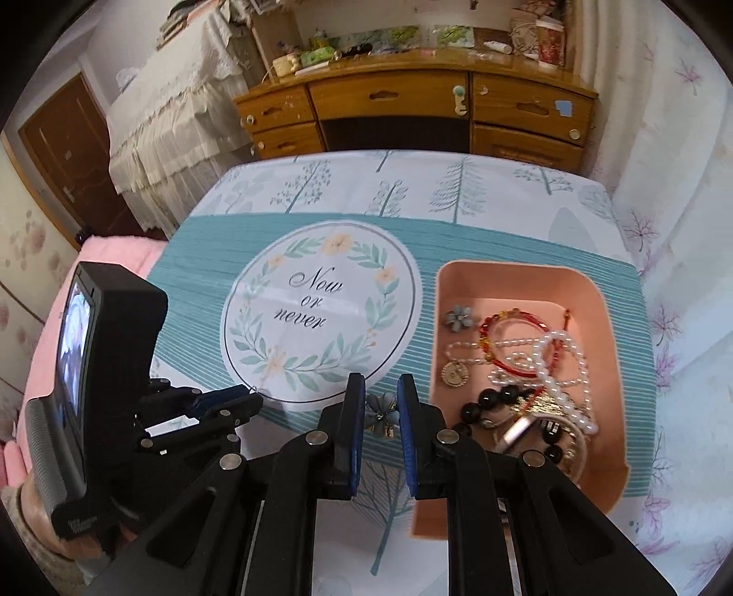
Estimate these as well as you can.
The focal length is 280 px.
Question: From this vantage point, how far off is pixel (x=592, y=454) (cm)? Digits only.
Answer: 15.8

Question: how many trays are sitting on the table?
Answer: there's just one tray on the table.

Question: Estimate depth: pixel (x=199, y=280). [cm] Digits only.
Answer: 36.2

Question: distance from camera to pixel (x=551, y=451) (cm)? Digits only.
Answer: 16.4

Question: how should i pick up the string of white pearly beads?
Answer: gently, without tugging the strand

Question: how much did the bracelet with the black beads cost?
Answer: can't tell from the photo

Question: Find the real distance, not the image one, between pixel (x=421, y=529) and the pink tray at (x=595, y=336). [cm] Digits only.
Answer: 20.5

